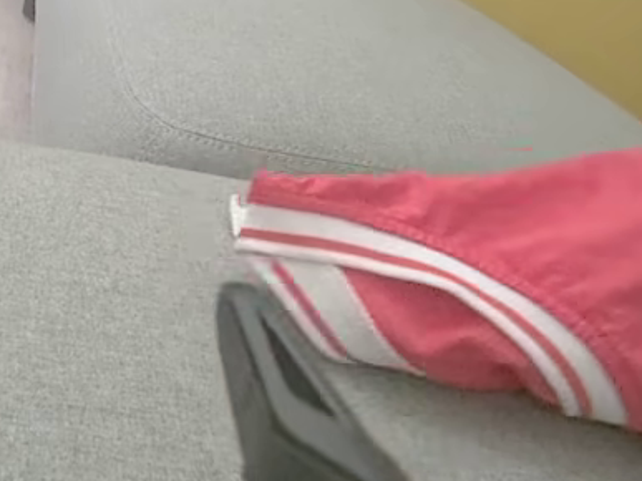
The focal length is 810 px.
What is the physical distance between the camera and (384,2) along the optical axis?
3.122ft

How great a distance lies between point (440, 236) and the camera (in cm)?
28.8

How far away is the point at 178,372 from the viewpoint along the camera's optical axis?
25.4 cm

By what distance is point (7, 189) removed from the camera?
327 mm

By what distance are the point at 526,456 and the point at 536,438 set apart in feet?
0.038

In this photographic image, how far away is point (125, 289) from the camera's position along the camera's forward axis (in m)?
0.284

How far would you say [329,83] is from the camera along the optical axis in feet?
2.190

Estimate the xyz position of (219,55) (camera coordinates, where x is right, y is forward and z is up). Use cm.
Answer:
(-7.9, 65.8, 14.8)

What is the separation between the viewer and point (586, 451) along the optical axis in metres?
0.294

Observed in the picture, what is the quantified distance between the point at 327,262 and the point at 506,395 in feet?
0.259

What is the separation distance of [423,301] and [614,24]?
34.02 inches

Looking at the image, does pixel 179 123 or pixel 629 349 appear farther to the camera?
pixel 179 123

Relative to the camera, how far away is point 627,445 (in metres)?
0.306

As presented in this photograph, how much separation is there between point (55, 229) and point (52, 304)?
0.053m

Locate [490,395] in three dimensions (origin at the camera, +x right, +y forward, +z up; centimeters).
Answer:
(5.4, 30.2, -5.2)

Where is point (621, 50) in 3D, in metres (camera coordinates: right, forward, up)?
(0.315, 1.032, 0.209)

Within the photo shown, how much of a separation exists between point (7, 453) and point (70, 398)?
29 mm

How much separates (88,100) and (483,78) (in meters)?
0.353

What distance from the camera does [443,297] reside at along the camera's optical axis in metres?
0.279
